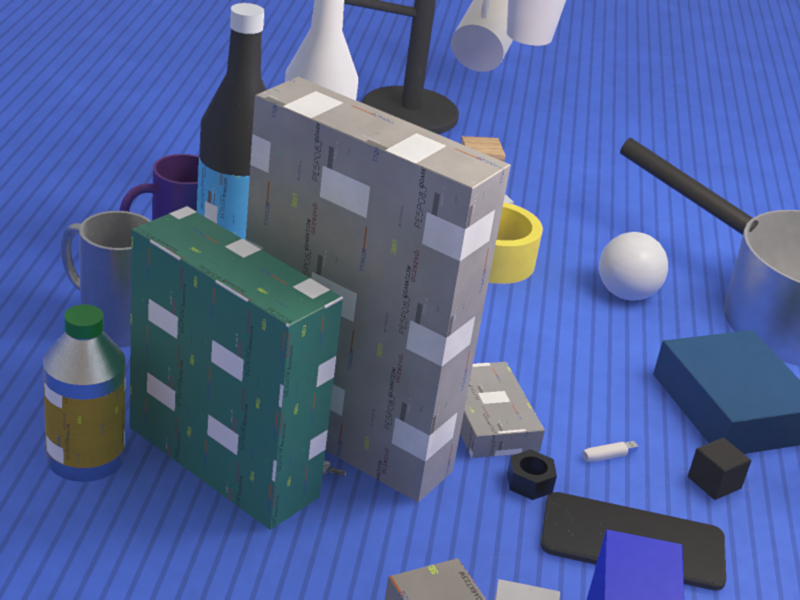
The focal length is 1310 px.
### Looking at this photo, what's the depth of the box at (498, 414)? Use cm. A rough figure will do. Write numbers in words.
One hundred eighteen centimetres

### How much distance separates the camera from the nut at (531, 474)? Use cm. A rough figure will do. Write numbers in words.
One hundred sixteen centimetres

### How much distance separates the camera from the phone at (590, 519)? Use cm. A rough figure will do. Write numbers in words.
One hundred eleven centimetres

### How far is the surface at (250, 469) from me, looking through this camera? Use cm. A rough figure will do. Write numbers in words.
One hundred five centimetres

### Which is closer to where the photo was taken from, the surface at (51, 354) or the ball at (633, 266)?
The surface at (51, 354)

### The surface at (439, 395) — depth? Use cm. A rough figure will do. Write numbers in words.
One hundred five centimetres

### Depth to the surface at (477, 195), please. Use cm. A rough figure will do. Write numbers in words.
Ninety-five centimetres

